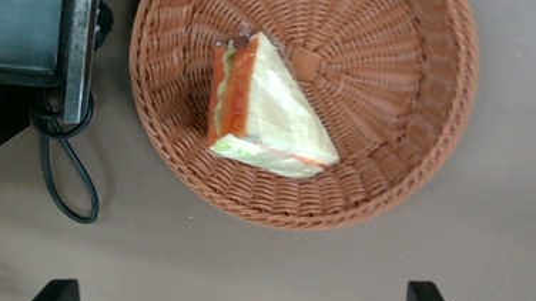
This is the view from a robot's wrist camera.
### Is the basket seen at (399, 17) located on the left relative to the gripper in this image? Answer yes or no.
no

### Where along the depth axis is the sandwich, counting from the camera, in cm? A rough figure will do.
about 44 cm

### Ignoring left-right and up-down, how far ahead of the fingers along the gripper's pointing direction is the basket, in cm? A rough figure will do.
about 34 cm

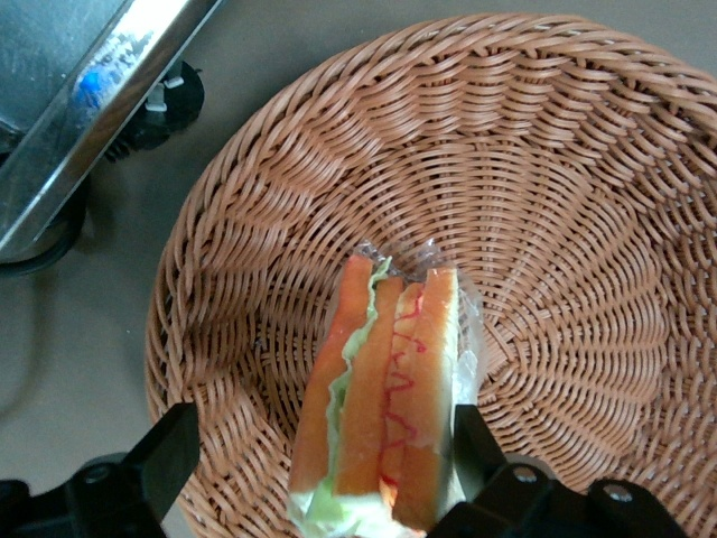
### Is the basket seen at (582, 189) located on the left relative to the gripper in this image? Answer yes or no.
no

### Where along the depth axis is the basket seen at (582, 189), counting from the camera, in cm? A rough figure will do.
about 22 cm

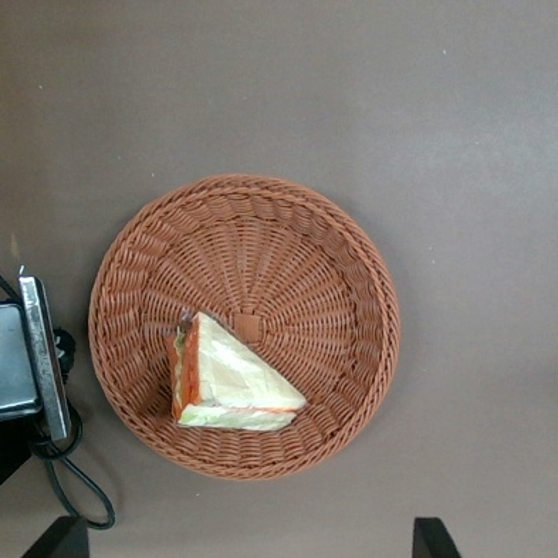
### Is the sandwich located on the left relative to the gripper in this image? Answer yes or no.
yes

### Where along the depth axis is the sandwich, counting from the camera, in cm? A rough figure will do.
about 49 cm

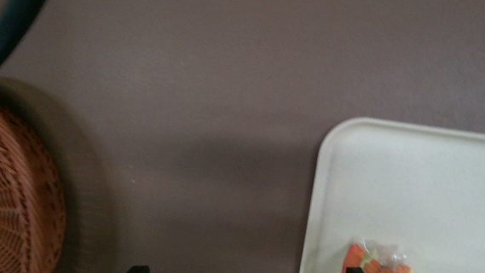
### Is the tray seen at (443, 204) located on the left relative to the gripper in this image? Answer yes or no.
no

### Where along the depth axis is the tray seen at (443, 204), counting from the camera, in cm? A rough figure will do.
about 26 cm

